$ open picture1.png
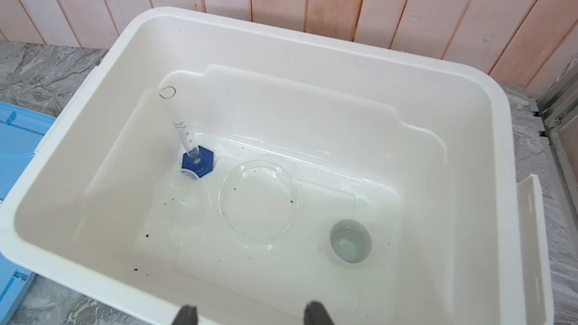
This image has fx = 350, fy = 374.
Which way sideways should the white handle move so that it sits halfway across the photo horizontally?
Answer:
left
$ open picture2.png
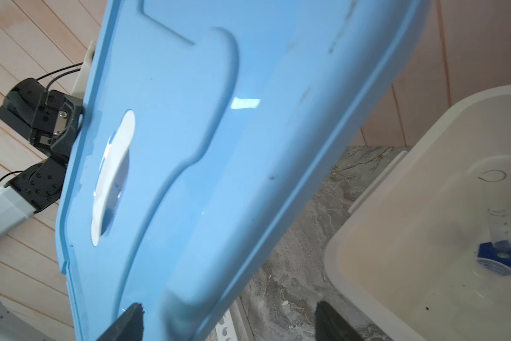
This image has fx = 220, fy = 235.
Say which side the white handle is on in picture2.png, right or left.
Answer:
left
